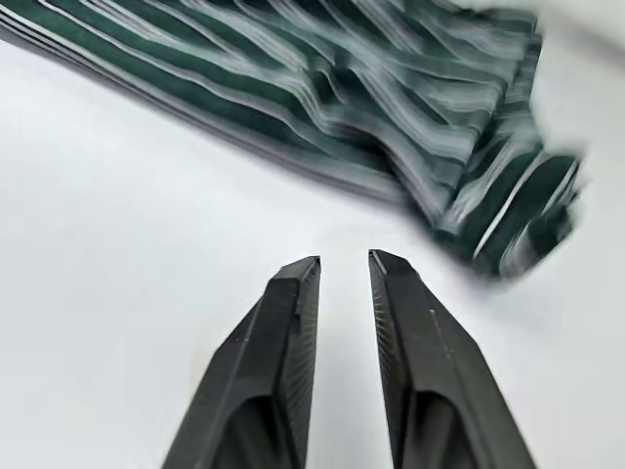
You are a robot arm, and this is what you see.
<question>closer one? point <229, 21> / point <248, 169></question>
<answer>Point <248, 169>.</answer>
<question>how much further back is point <222, 21> compared to point <127, 96></question>
<answer>About 2.9cm.</answer>
<question>How far does the camera sit from point <427, 239>?</question>
<answer>About 17.2cm.</answer>
<question>So how far is point <222, 21> from point <248, 169>?</question>
<answer>About 12.0cm.</answer>
